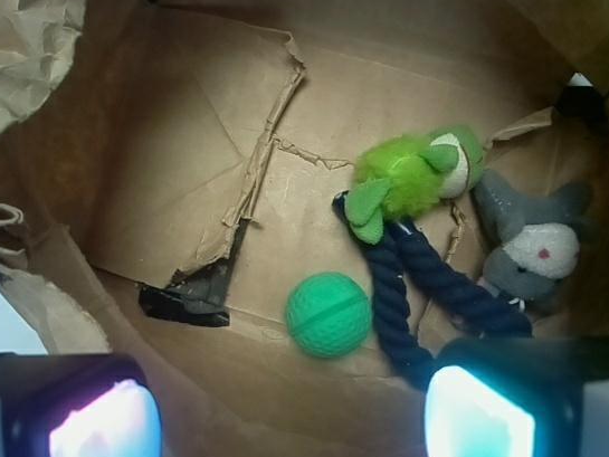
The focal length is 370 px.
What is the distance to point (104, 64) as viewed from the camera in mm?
194

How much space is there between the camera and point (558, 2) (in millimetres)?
153

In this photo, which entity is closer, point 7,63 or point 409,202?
point 7,63

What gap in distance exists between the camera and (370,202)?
0.574ft

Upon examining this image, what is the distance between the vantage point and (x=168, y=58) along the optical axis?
8.25 inches

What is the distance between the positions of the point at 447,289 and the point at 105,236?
0.609 feet

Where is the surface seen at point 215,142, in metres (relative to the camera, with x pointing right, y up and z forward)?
(-0.050, 0.049, 0.207)

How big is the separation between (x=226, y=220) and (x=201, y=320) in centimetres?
5.7

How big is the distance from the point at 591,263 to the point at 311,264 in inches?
5.45

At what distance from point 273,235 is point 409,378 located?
0.105m

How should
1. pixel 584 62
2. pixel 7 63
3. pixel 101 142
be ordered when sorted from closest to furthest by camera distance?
pixel 7 63, pixel 584 62, pixel 101 142

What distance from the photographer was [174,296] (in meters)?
0.192

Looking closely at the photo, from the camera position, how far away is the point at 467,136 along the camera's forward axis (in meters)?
0.180

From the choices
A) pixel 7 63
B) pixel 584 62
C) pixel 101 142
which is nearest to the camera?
pixel 7 63

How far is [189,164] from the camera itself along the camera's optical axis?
0.206m

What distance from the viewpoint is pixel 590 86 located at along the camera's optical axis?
200 millimetres

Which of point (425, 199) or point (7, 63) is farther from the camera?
point (425, 199)

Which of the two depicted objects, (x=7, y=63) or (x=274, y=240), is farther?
(x=274, y=240)

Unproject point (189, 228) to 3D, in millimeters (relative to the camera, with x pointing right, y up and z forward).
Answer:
(-64, 0, 202)

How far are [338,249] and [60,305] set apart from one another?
14.8cm

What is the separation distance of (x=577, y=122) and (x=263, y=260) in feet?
0.634

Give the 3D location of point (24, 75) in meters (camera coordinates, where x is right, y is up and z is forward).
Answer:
(-0.086, 0.048, 0.104)

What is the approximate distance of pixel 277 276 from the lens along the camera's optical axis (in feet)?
0.672
